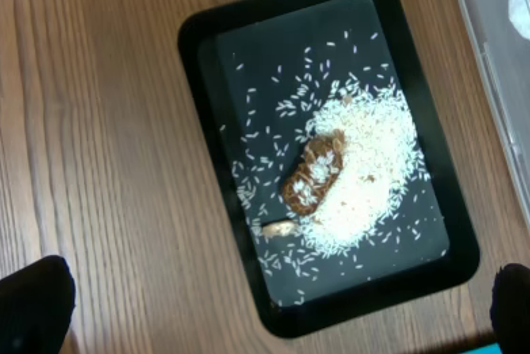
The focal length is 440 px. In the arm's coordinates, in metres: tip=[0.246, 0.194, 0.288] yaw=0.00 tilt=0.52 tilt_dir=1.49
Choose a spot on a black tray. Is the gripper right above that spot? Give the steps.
Black tray: at (342, 10)
Going straight down, the gripper lands at: (267, 184)
Gap right in the image: about 0.065 m
Gap up in the image: about 0.157 m
Image right, in the arm's axes = (cos(yaw), sin(yaw)) = (cos(0.00), sin(0.00)) = (1.000, 0.000)
Image up, in the arm's axes = (-sin(yaw), cos(yaw)) = (0.000, 1.000)
Move = gap right * image right + gap up * image up = 0.065 * (1.000, 0.000) + 0.157 * (0.000, 1.000) = (0.065, 0.157) m
New position = tip + move = (0.246, 0.194) + (0.065, 0.157) = (0.311, 0.351) m
Length of the move = sqrt(0.065^2 + 0.157^2) = 0.170 m
Lined up (within 0.02 m)? 0.170 >= 0.02, so no
